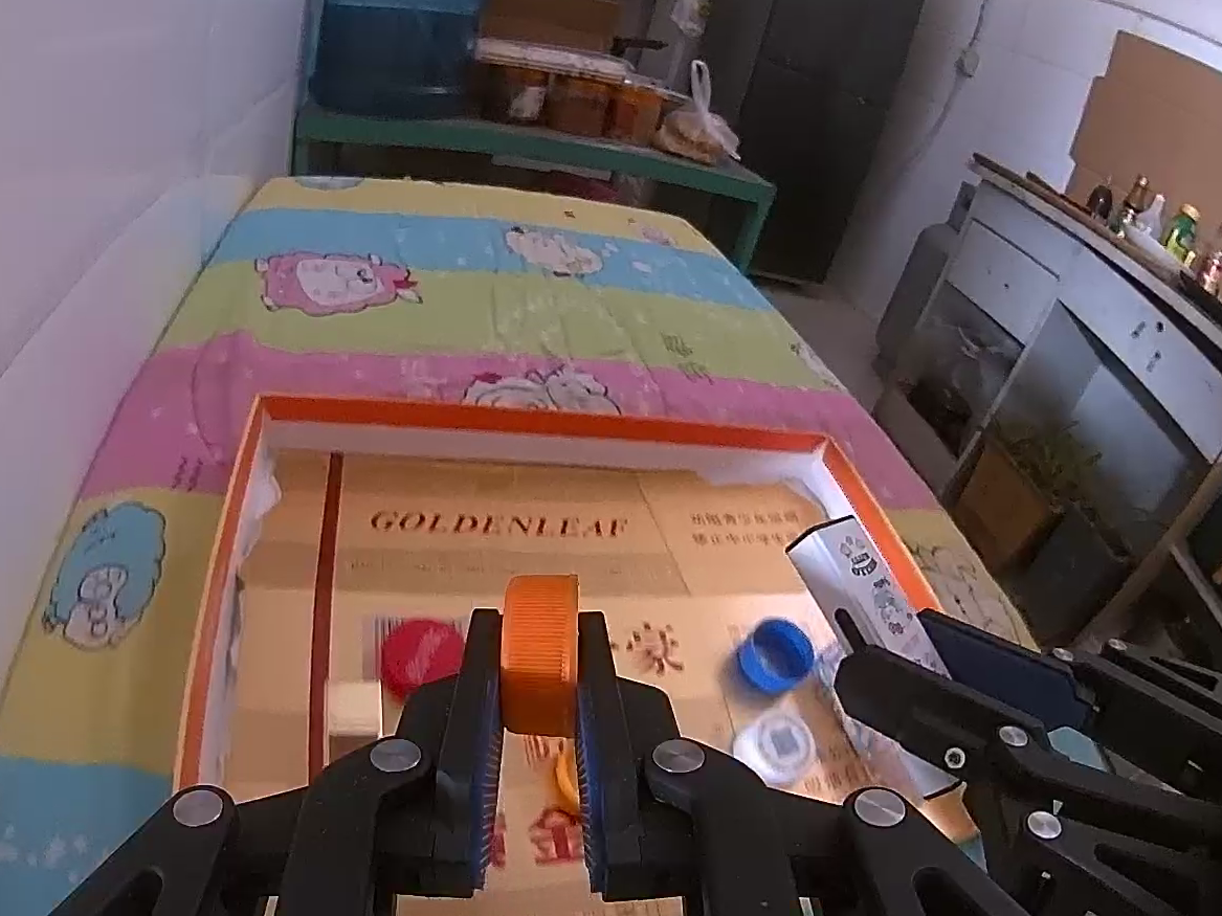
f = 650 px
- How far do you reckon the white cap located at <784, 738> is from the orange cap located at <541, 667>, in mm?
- About 155 millimeters.
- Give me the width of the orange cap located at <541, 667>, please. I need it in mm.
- About 13 millimeters.
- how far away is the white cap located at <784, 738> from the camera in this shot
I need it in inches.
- About 8 inches.
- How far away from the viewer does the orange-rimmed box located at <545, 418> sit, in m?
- About 0.30 meters.
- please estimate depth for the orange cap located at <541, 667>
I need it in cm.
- About 10 centimeters.
